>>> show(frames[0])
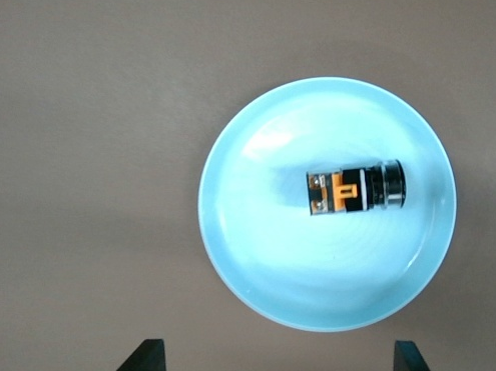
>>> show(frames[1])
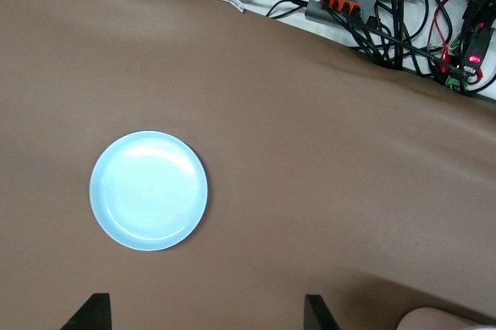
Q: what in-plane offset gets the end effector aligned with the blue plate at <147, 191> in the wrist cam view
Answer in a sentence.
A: Depth aside, aligning with the blue plate at <147, 191> needs a move of 0.117 m to the left and 0.027 m up.
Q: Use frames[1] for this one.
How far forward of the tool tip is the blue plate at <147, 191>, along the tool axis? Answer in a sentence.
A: The forward offset of the blue plate at <147, 191> from the gripper's fingertips along the approach axis is 0.358 m.
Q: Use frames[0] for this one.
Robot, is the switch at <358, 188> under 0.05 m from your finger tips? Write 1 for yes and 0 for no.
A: 0
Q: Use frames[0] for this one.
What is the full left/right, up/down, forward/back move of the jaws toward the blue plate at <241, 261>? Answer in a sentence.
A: To land the fingertips on the blue plate at <241, 261>, translate the gripper 0.038 m to the left, 0.015 m up and 0.136 m forward.
